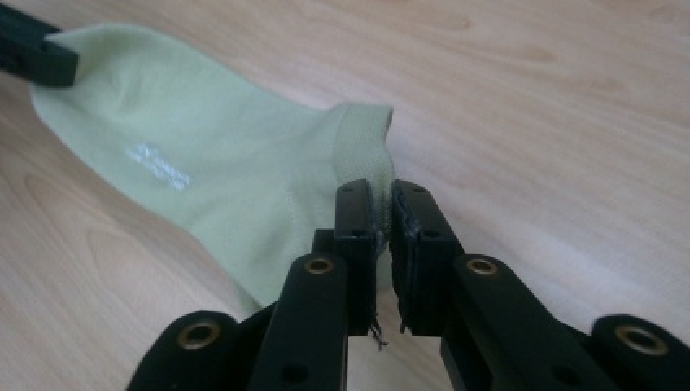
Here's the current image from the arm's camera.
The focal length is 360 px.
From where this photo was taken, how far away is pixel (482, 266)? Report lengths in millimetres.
around 73mm
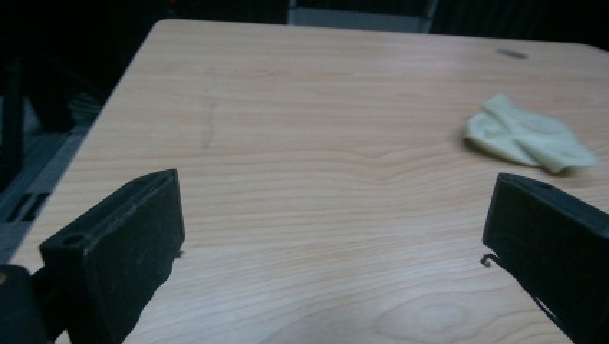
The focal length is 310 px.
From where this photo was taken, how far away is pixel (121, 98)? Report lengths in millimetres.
around 264mm
